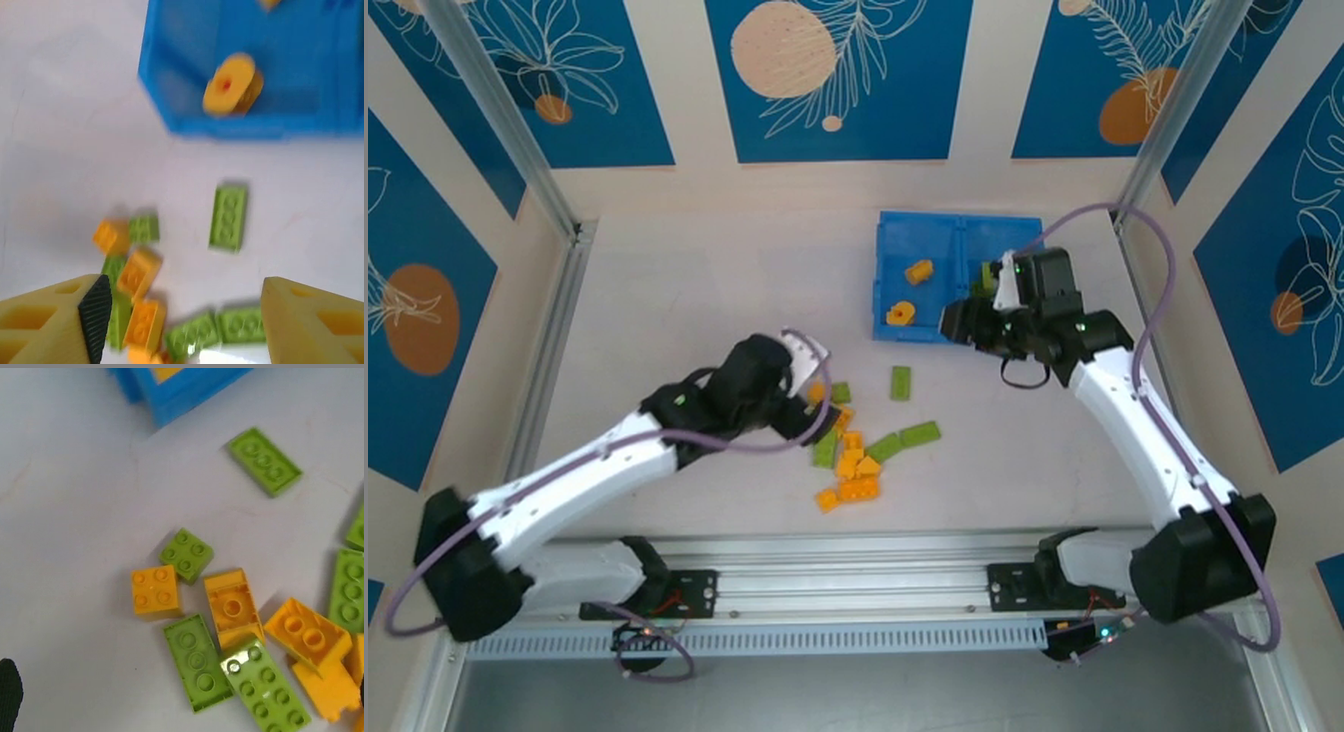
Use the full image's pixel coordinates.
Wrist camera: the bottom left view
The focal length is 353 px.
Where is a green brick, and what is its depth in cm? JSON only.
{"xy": [265, 690], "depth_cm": 22.5}
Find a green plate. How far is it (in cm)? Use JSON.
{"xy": [199, 661], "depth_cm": 25.5}
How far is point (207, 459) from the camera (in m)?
0.323
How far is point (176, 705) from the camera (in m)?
0.255
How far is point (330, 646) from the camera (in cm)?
22.4
